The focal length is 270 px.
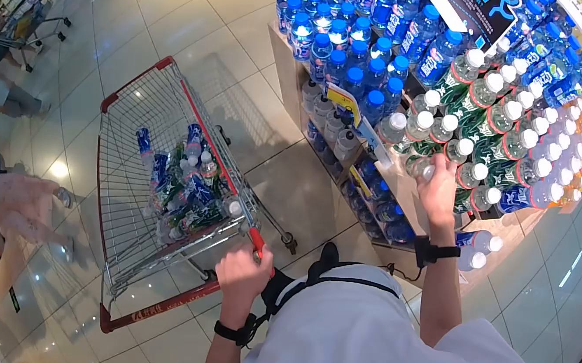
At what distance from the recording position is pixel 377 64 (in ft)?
2.03

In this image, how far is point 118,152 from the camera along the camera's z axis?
0.94m

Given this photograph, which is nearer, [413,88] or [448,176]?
[448,176]

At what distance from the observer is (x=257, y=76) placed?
5.387 feet

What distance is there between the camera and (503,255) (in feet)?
2.23

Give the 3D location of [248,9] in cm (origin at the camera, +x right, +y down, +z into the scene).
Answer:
(-38.4, -153.9, 200.9)

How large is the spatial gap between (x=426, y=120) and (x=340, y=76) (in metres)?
0.26

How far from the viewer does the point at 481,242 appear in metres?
0.54

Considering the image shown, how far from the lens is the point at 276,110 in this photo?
161.5 cm

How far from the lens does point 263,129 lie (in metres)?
1.60

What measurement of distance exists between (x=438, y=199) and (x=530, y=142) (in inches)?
10.41

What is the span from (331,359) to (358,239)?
1.24 meters

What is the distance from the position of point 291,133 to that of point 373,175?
0.76 meters

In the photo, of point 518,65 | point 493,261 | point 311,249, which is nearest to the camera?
point 518,65

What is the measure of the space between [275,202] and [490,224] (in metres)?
1.11

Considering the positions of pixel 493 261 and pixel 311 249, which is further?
pixel 311 249

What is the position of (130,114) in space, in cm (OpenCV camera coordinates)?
(-72.5, -31.4, 103.7)

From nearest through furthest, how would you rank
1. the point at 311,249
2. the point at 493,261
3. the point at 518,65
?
the point at 518,65
the point at 493,261
the point at 311,249

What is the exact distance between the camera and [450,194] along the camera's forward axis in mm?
489

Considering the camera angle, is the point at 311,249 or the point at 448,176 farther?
the point at 311,249

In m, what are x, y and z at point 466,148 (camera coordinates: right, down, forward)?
(0.422, -0.088, 0.548)

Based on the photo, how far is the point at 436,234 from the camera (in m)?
0.46

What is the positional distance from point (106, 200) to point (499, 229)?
4.446ft
